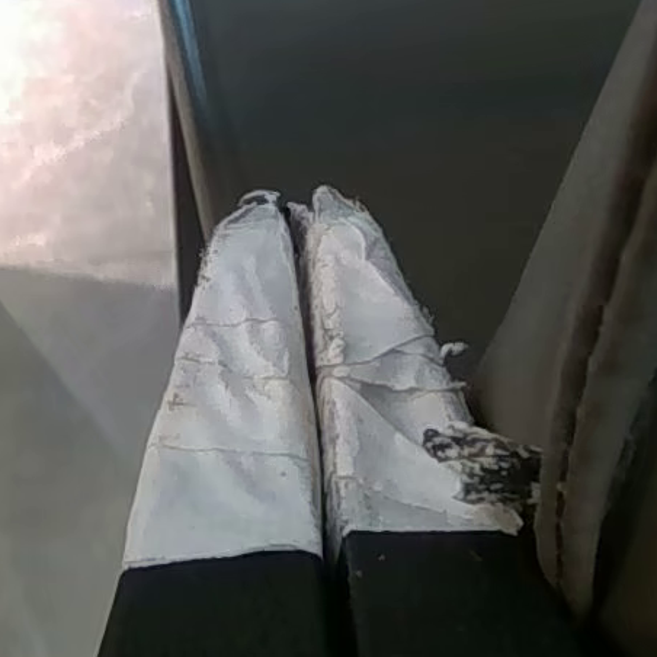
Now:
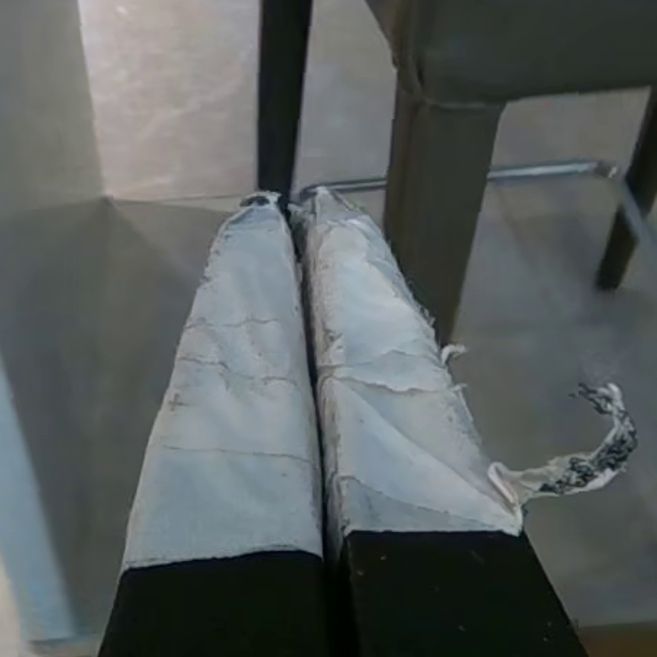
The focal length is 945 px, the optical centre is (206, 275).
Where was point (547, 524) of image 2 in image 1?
out of view
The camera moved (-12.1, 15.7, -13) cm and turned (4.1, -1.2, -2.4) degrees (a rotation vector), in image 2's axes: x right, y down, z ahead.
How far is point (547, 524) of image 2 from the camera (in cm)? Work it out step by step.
Same point in image 1: out of view, so can't triangulate
Depth by eye ~ 87.4 cm
